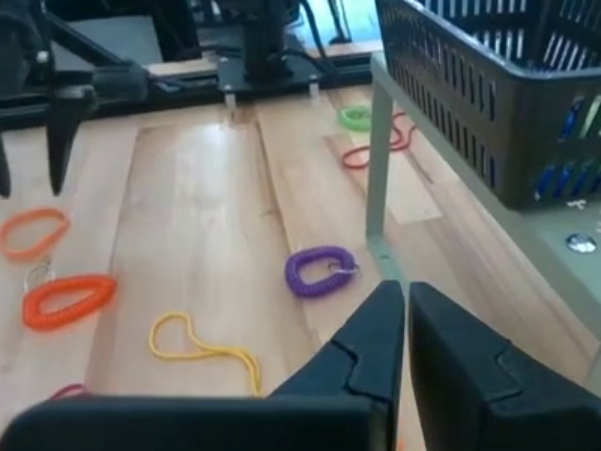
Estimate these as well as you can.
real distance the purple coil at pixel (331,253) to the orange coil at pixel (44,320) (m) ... 0.202
